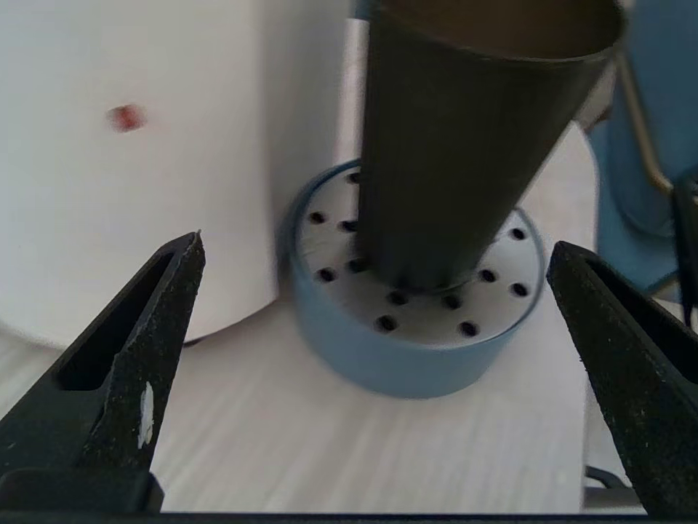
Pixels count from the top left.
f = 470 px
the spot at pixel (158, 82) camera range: 0.131m
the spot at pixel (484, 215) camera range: 0.177m
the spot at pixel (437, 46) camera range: 0.126m
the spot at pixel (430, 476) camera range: 0.212m
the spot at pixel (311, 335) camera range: 0.239m
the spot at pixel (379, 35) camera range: 0.137m
